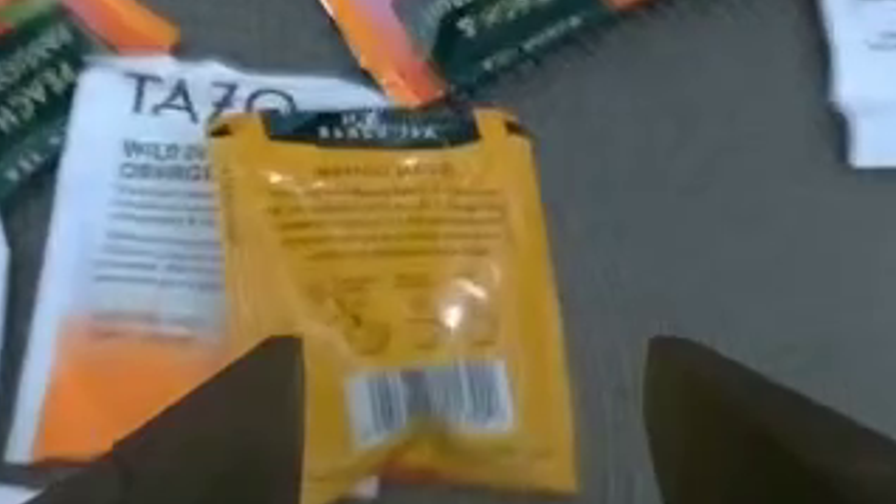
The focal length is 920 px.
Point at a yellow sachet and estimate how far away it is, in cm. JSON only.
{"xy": [398, 297], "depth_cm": 16.2}
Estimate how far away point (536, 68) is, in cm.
19.4
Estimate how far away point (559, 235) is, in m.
0.181
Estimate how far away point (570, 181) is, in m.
0.186
